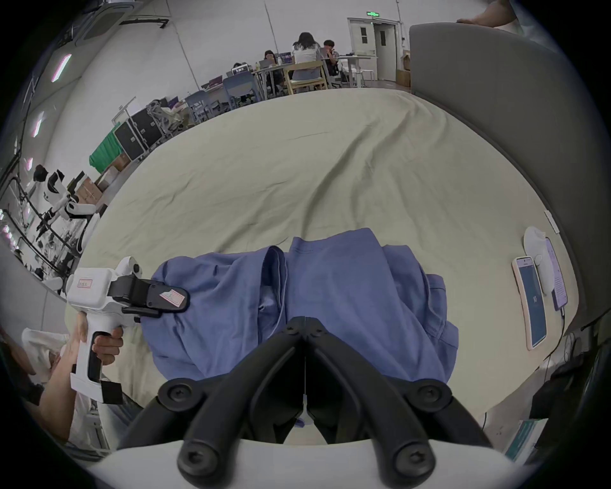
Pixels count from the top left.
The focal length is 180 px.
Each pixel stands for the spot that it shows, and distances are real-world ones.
Input: What is the Euclidean distance between the spot at pixel column 185, row 119 and the spot at pixel column 275, row 268?
Output: 175.6 inches.
Input: Please report the distance between the lens and the spot at pixel column 390, row 262.
Output: 7.7 inches.
Input: Can you measure the spot at pixel column 246, row 251 to the spot at pixel column 266, row 284?
Output: 2.9 inches.
